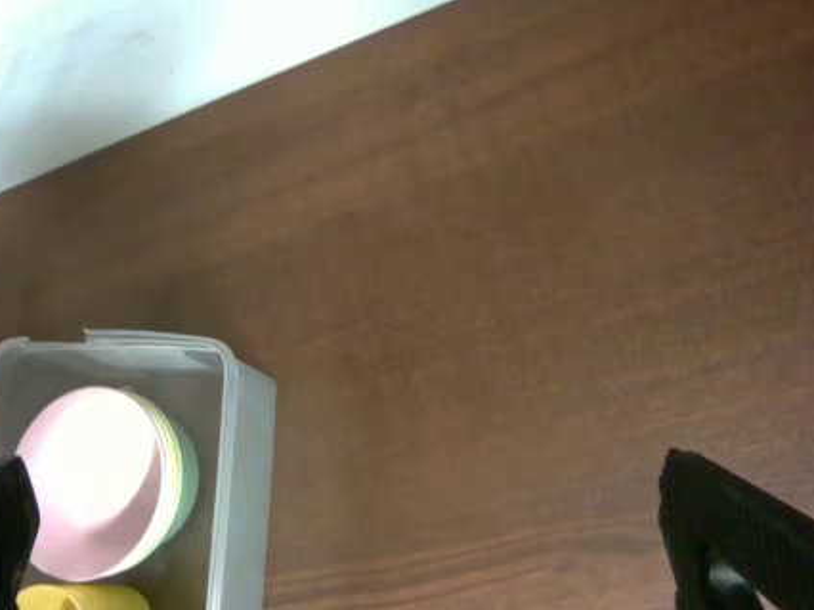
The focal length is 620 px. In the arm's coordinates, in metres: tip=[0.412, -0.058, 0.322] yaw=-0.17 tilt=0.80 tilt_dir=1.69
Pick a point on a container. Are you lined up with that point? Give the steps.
Container: pixel (237, 444)
Where the gripper would land, going straight down: (484, 482)
Gap right in the image ≈ -0.144 m
Gap up in the image ≈ 0.022 m
Image right, in the arm's axes = (cos(yaw), sin(yaw)) = (cos(-0.17), sin(-0.17)) = (0.986, -0.169)
Image up, in the arm's axes = (-sin(yaw), cos(yaw)) = (0.169, 0.986)
Move = gap right · image right + gap up · image up = -0.144 · (0.986, -0.169) + 0.022 · (0.169, 0.986) = (-0.138, 0.046) m
Target = tip + move = (0.412, -0.058) + (-0.138, 0.046) = (0.274, -0.012) m
Distance to move = √((-0.138)² + 0.046²) = 0.145 m
Lined up (within 0.02 m)? 0.145 ≥ 0.02, so no
